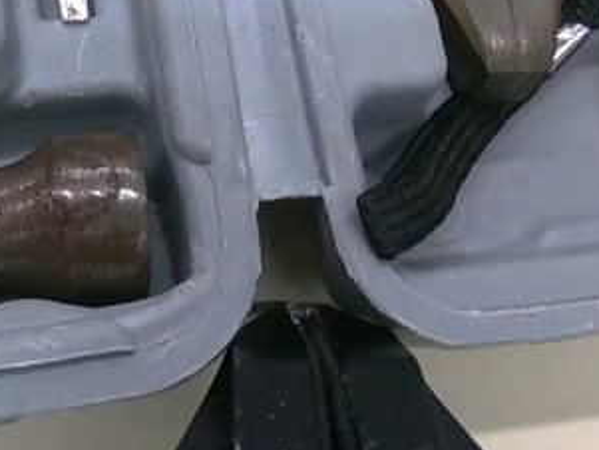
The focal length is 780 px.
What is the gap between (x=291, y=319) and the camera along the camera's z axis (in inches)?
3.55

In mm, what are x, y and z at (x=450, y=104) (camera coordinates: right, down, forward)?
(19, -15, 102)

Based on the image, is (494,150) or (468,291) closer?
(468,291)

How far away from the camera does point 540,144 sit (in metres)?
0.108

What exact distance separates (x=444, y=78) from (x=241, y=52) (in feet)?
0.090

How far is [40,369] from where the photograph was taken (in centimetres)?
7.5

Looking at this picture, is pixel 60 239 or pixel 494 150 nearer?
pixel 60 239

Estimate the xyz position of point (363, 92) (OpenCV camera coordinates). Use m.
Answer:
(0.008, -0.016, 0.097)

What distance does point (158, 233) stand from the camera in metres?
0.088

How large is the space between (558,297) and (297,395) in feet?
0.109

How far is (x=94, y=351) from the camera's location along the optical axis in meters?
0.076

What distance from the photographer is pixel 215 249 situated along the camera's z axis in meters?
0.082

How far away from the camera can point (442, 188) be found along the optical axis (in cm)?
9.5

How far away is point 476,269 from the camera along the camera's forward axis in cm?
8.9

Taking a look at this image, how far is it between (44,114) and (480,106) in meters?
0.055

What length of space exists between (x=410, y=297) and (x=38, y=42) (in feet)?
0.178

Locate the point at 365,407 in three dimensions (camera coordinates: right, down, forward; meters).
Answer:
(0.006, 0.017, 0.074)

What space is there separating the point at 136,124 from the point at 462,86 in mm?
42

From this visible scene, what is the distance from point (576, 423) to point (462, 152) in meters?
0.038

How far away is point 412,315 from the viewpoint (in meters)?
0.084

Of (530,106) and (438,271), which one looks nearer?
(438,271)
